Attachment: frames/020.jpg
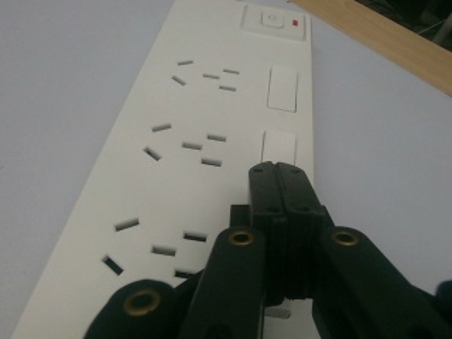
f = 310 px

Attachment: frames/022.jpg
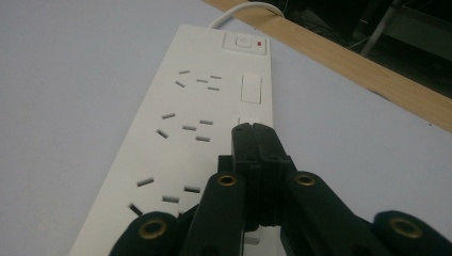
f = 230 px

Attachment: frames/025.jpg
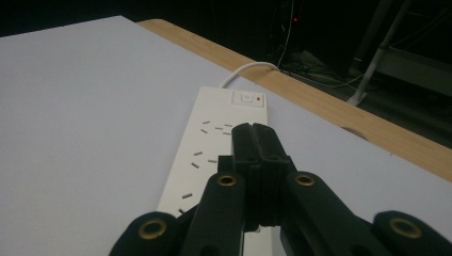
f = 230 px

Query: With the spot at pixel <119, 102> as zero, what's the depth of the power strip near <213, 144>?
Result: Roughly -76 mm.
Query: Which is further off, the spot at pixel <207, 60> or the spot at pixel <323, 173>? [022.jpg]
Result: The spot at pixel <207, 60>.
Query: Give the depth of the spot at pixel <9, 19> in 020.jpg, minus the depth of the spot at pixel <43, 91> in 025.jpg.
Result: -100 mm.
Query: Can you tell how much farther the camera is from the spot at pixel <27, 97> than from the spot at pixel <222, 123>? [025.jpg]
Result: Roughly 45 mm.
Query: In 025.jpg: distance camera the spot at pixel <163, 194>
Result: Roughly 178 mm.
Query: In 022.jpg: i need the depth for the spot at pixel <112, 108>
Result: Roughly 172 mm.
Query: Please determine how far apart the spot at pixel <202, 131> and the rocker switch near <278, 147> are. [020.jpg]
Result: Roughly 33 mm.
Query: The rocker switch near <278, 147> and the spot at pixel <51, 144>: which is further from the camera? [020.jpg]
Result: The spot at pixel <51, 144>.
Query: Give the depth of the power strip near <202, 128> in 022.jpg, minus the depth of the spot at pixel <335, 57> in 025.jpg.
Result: -1560 mm.
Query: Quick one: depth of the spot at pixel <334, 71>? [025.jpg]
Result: Roughly 1750 mm.
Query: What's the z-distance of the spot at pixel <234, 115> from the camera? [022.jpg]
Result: Roughly 147 mm.
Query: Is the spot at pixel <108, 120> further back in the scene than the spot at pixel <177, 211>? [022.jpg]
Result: Yes.
